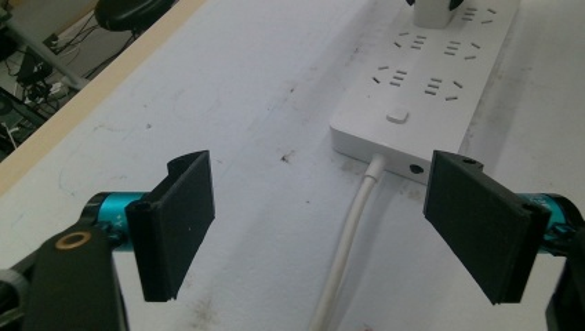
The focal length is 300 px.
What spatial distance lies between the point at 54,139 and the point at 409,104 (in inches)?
14.94

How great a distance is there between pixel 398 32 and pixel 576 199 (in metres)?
0.170

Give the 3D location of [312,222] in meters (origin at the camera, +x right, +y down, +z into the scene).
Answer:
(0.014, 0.039, 0.203)

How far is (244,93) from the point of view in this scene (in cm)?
29.5

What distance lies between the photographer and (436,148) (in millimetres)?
181

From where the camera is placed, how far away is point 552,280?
0.155 metres

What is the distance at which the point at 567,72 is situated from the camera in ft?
0.743

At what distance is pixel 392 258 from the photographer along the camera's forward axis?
17.8cm

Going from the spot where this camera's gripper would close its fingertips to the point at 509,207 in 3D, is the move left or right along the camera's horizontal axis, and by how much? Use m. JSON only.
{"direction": "right", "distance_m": 0.040}

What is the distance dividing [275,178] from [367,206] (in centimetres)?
7.2

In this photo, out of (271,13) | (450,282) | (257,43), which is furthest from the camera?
(271,13)

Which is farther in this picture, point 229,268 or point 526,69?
point 526,69

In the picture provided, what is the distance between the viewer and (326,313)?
16.6 centimetres

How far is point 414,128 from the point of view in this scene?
0.193 metres

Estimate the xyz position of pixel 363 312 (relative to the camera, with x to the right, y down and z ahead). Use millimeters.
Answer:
(40, 82, 165)

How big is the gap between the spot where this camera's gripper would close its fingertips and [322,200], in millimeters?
100

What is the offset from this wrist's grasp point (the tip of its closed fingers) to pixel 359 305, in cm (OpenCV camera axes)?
(2.8, 7.3, 5.5)

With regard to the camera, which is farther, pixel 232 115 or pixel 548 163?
pixel 232 115

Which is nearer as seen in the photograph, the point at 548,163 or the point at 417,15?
the point at 548,163

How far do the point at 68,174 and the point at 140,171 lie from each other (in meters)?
0.081

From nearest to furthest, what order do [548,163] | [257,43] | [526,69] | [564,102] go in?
[548,163] < [564,102] < [526,69] < [257,43]

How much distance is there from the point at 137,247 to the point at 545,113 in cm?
26.5

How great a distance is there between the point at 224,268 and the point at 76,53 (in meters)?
2.535

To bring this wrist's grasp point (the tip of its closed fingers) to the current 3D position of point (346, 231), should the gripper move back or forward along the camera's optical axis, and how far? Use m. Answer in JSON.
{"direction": "forward", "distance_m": 0.071}

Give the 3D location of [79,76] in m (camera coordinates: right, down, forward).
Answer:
(-1.343, -0.560, 1.877)

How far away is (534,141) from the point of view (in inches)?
7.93

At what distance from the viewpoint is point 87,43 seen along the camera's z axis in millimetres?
2122
